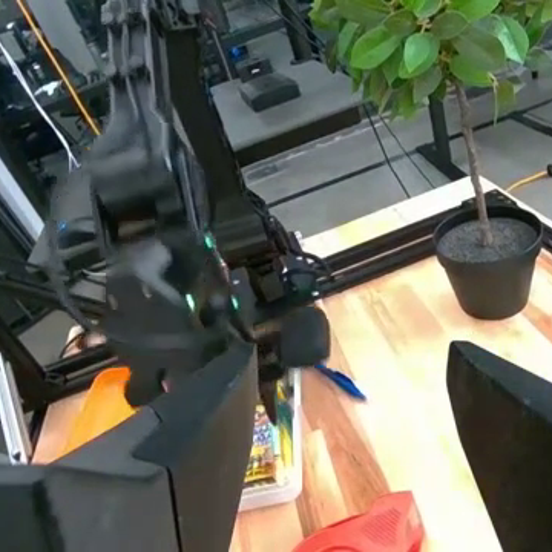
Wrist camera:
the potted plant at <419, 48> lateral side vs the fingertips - right
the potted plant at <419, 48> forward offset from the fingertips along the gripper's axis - 31.2 cm
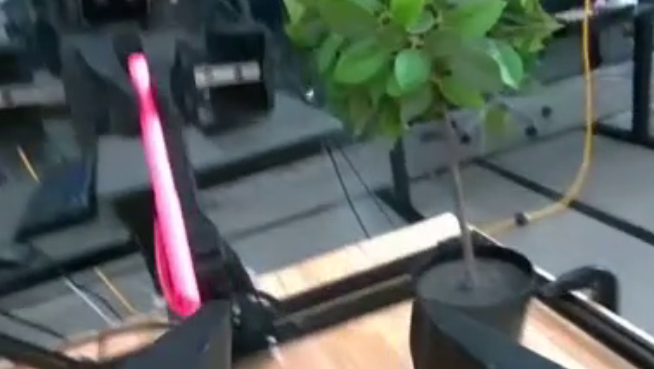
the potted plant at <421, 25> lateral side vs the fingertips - right
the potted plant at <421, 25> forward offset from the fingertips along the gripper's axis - 31.8 cm
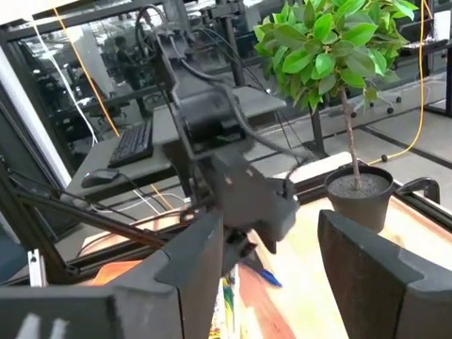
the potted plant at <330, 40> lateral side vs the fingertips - right
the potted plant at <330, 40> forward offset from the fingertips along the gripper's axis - 31.5 cm
